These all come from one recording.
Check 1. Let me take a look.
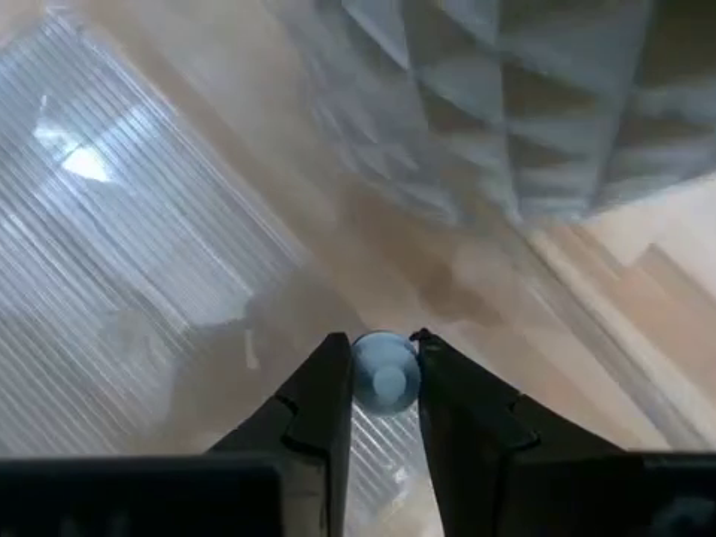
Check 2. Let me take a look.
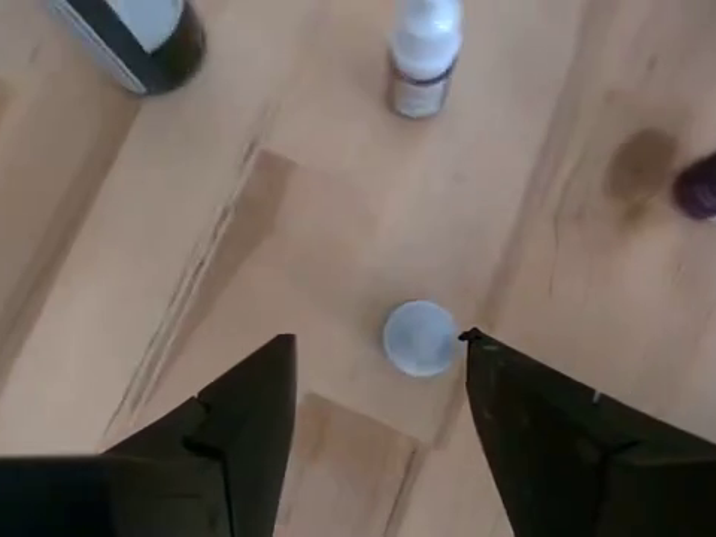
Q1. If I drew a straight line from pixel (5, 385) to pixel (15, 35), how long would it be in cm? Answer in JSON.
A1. {"value_cm": 11.8}

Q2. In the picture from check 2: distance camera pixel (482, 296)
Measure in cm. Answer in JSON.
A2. {"value_cm": 14.5}

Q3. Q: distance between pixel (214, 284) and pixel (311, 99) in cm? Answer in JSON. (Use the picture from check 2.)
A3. {"value_cm": 6.6}

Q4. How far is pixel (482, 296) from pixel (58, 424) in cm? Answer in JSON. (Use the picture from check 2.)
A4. {"value_cm": 13.4}

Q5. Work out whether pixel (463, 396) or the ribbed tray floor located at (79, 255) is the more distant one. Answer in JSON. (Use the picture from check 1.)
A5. {"value": "ribbed tray floor located at (79, 255)"}

